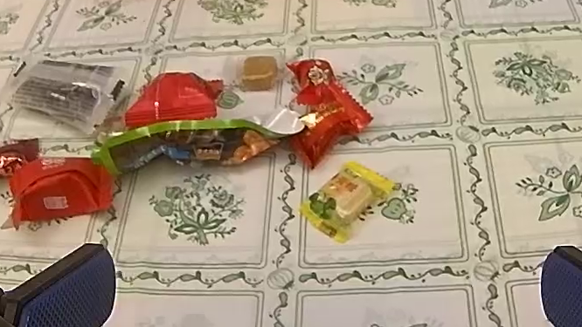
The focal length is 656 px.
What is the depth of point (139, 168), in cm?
36.8
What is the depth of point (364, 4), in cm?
45.4
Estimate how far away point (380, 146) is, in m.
0.366
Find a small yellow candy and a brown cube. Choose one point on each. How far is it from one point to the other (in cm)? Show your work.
Small yellow candy: at (348, 199), depth ≈ 32.9 cm
Brown cube: at (258, 74), depth ≈ 40.2 cm
Gap in the image plane ≈ 8.5 cm
Depth gap = 40.2 − 32.9 = 7.3 cm
Straight-line distance = √(gap in the image plane² + depth gap²) = √(8.5² + 7.3²) = 11.2 cm
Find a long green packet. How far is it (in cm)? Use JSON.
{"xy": [190, 146], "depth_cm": 34.9}
